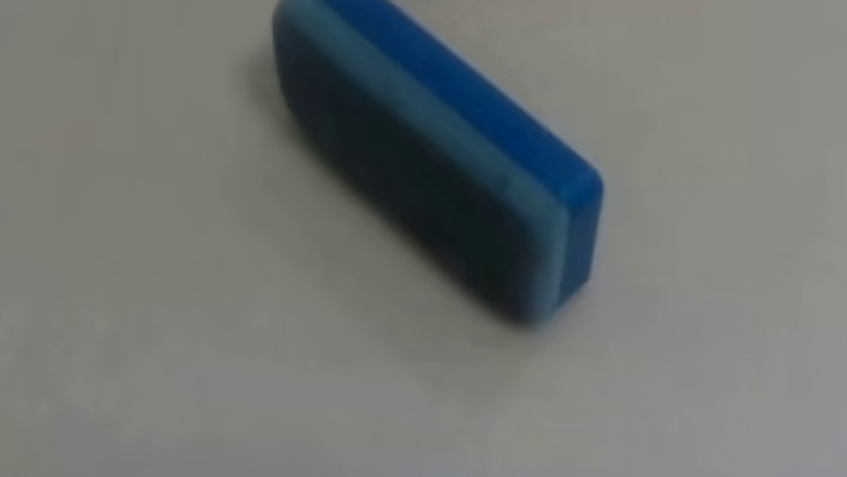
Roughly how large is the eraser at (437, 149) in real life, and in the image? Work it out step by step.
Physical size ≈ 11.3 cm
Edge pixels: (276, 16), (588, 275)
Size in pixels = sqrt((588 - 276)^2 + (275 - 16)^2) = 405 px
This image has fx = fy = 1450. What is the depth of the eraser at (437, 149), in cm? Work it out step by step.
Distance from the camera = focal length * physical size / size in pixels = 1450 * 11.3 / 405 = 40.5 cm
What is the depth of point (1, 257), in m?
0.42
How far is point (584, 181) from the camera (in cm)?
37.0
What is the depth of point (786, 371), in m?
0.40
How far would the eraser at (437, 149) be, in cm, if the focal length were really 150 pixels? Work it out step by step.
Distance from the camera = focal length * physical size / size in pixels = 150 * 11.3 / 405 = 4.2 cm
